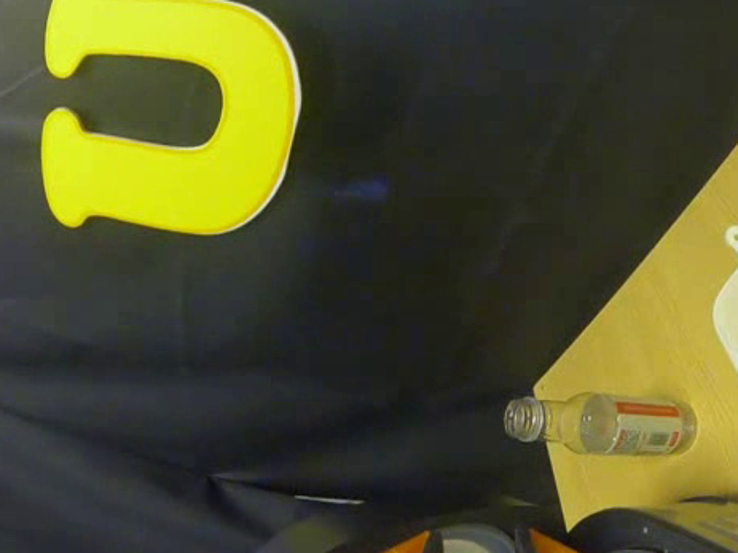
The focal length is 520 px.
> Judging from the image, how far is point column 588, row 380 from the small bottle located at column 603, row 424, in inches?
9.0in.
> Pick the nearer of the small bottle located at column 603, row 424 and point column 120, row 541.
The small bottle located at column 603, row 424.
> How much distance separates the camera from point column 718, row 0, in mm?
314mm.
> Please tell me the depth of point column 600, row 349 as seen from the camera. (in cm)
56.6cm.
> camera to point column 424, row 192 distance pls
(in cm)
49.0cm.
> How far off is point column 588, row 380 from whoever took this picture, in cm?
57.5cm.
